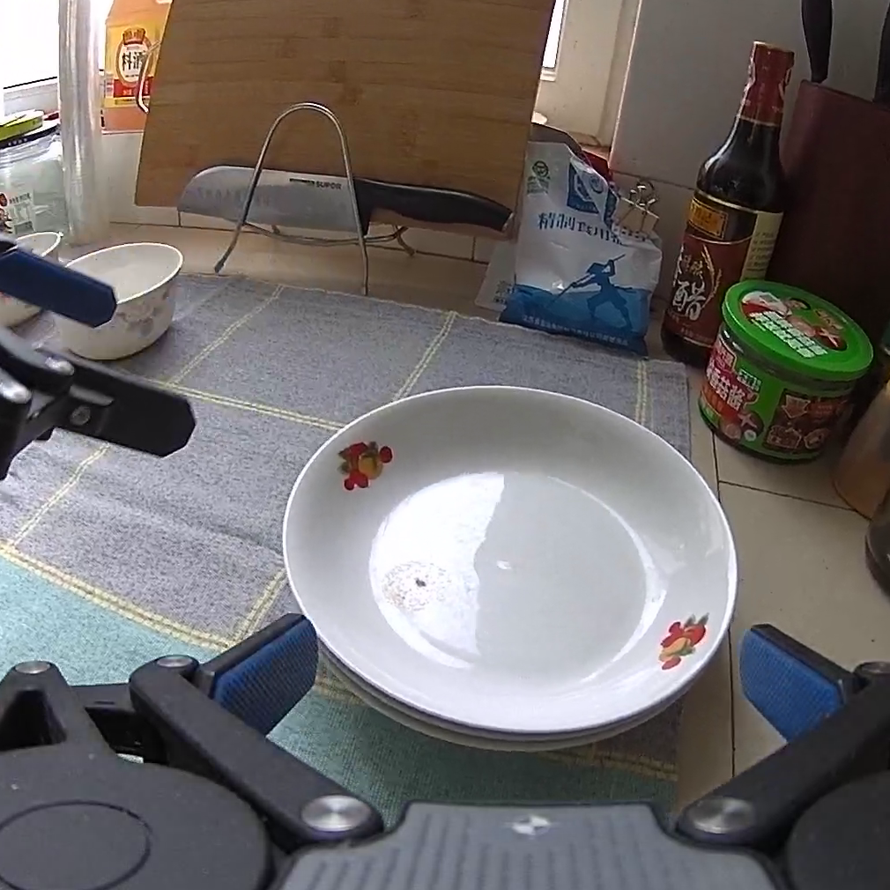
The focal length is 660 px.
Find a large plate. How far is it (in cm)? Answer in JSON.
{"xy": [521, 561], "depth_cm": 28.7}
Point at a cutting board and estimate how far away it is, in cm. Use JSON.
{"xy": [419, 44], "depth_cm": 44.2}
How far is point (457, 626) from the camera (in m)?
0.260
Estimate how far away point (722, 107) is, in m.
0.466
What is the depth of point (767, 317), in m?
0.386
